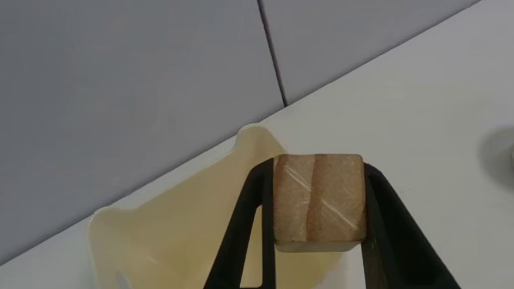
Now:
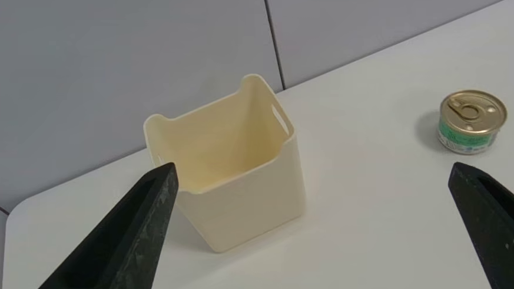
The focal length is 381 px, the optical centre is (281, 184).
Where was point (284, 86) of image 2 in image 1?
[286, 102]
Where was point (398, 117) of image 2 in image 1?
[452, 140]
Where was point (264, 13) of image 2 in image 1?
[254, 8]
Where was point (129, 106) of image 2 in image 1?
[69, 161]
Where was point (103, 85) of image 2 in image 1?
[21, 141]
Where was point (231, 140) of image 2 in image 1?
[226, 212]
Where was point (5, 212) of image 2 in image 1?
out of view
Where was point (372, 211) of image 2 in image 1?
out of view
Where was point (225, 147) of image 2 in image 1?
[218, 222]
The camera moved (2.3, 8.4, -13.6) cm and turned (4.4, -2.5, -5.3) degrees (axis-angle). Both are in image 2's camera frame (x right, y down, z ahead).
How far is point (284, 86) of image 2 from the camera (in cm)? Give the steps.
Match in image 1: (286, 102)
Lens distortion: small
With the camera's turn undone = (286, 102) rotated by (-4.4, 2.5, 5.3) degrees = (309, 134)
Parallax in y = 134 - 86 = 48 px
Pixels from centre = 134 - 184 = -50 px
Depth = (focal length * move down - pixels from centre * move ahead) / parallax = (381 * 8.4 - (-50) * (-13.6)) / 48 = (3200.4 - 680) / 48 = 2520.4 / 48 = 52.5 cm
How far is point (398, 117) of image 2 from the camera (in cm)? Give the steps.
Match in image 1: (452, 140)
Lens distortion: small
With the camera's turn undone = (452, 140) rotated by (-4.4, 2.5, 5.3) degrees = (474, 186)
Parallax in x = 474 - 398 = 76 px
Pixels from centre = 474 - 281 = 193 px
Depth = (focal length * move right - pixels from centre * move ahead) / parallax = (381 * 2.3 - 193 * (-13.6)) / 76 = (876.3 - (-2624.8)) / 76 = 3501.1 / 76 = 46.1 cm
